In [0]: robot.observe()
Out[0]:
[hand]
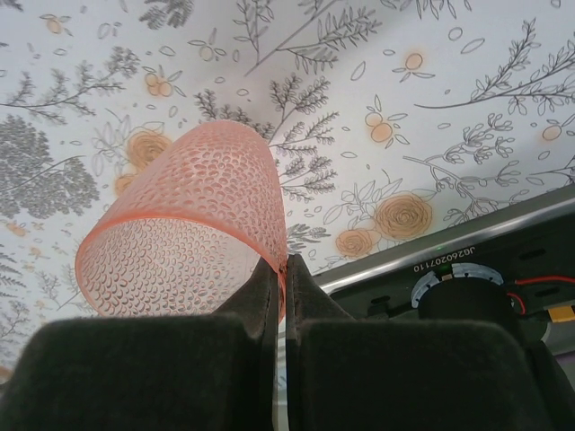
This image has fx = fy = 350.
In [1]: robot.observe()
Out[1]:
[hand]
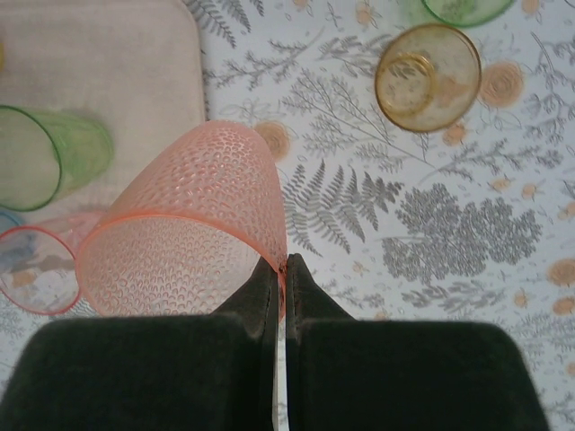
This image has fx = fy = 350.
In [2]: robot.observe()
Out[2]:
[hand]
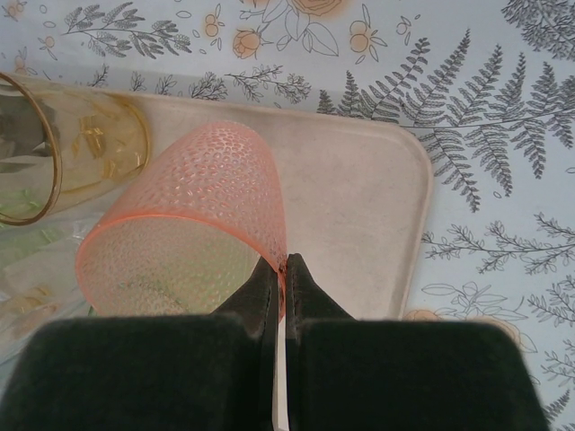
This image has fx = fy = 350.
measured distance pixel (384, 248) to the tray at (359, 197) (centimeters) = 3.7
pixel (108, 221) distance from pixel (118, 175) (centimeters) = 13.3
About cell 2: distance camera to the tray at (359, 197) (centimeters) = 22.9
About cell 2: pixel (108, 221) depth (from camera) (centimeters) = 11.7
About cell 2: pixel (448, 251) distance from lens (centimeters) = 22.4
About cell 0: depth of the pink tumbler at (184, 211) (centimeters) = 11.0
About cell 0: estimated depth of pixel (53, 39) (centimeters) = 21.3
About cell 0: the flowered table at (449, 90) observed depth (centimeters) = 19.4
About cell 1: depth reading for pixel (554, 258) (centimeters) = 35.4
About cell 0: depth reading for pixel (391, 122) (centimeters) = 20.9
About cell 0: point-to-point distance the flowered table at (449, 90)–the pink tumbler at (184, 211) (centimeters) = 16.2
